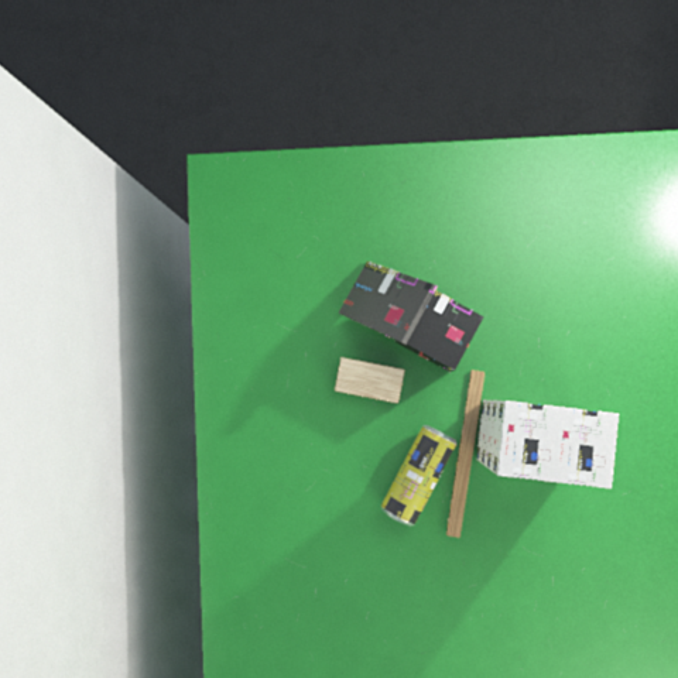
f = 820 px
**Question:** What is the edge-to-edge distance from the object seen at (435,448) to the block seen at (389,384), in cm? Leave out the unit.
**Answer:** 4.8

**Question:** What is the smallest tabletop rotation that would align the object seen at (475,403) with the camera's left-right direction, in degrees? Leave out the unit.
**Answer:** 81

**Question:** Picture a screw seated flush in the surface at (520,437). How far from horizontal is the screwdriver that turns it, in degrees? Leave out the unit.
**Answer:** 90

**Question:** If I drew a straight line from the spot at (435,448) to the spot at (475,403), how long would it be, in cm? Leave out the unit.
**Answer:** 9.6

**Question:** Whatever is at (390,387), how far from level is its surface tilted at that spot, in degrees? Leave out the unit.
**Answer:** 0

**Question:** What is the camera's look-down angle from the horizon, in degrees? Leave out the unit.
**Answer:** 85

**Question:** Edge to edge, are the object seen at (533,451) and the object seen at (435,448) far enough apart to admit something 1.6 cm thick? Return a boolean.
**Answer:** True

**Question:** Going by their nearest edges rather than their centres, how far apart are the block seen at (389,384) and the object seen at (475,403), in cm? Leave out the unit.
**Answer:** 9.6

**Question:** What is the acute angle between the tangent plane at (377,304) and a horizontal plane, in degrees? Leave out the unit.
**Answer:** 49

